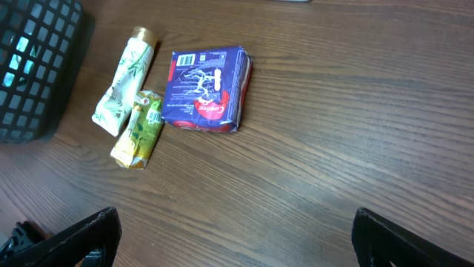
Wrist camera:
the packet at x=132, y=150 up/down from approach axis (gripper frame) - Down: 12.5 centimeters
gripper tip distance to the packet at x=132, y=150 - 35.4 centimeters
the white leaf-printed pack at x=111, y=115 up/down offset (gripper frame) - Down: 8.1 centimeters
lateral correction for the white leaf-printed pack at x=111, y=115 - Left
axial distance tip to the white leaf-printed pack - 33.5 centimeters
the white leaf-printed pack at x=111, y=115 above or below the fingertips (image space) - Above
